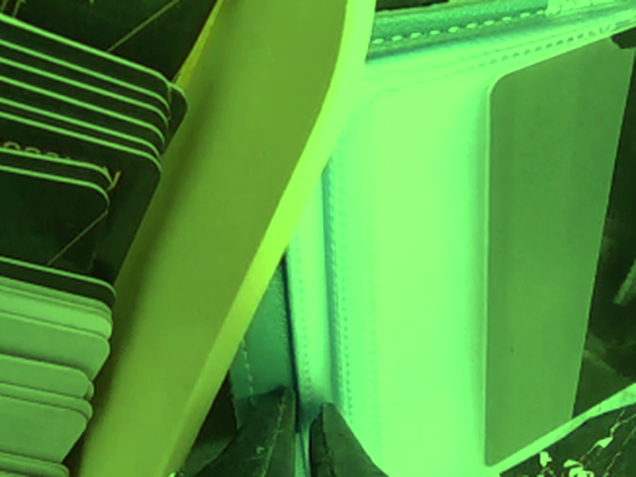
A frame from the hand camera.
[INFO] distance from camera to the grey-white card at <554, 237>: 14.3 centimetres.
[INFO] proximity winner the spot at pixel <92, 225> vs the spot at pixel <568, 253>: The spot at pixel <92, 225>.
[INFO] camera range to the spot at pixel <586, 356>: 16.3 centimetres.
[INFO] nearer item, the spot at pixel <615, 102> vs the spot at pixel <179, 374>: The spot at pixel <179, 374>.
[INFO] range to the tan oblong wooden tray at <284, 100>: 7.9 centimetres.
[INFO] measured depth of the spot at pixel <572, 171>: 13.8 centimetres.
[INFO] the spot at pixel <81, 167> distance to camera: 9.2 centimetres.
